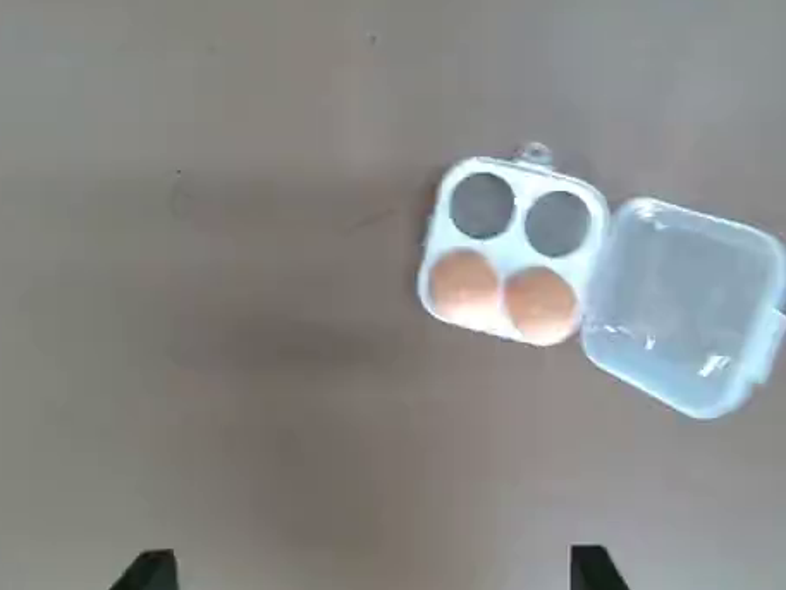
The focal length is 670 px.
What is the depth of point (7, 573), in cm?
54.1
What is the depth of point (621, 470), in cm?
46.0
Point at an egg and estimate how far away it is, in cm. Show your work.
Position in the image: (542, 307)
Edges: (525, 271), (560, 342)
Size in pixels = sqrt((560 - 525)**2 + (342 - 271)**2) = 79 px
Actual size ~ 4.7 cm
Distance = focal length * actual size / size in pixels = 670 * 4.7 / 79 = 39.9 cm
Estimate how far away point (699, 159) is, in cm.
40.6
